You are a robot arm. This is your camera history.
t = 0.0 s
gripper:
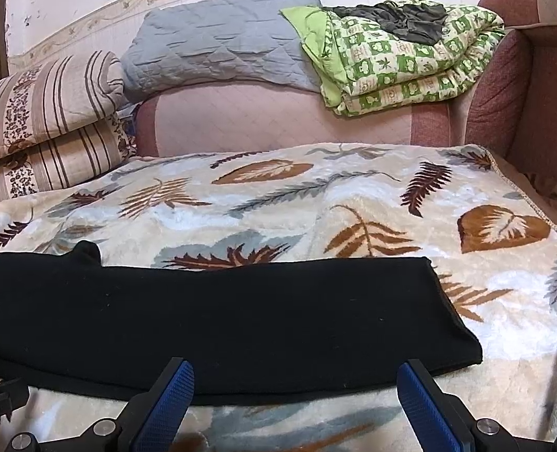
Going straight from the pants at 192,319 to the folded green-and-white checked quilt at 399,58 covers 61.7 centimeters.
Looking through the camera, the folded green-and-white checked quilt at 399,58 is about 55.7 centimeters away.
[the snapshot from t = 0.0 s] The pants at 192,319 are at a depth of 20.4 centimeters.
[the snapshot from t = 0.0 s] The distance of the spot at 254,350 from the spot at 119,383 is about 8.7 centimeters.
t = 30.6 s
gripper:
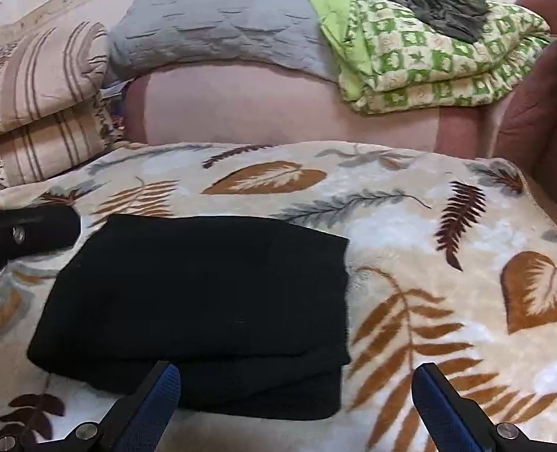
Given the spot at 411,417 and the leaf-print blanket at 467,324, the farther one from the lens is the leaf-print blanket at 467,324.
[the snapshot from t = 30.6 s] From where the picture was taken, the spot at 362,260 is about 23.8 centimeters away.
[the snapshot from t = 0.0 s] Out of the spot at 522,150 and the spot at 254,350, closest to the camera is the spot at 254,350.
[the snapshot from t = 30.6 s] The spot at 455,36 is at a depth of 44.2 centimeters.
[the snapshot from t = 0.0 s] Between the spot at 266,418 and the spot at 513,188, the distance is 51.9 centimeters.
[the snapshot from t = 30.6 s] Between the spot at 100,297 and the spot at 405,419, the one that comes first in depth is the spot at 405,419.
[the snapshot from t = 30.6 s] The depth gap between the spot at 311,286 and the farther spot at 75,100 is 25.7 centimeters.
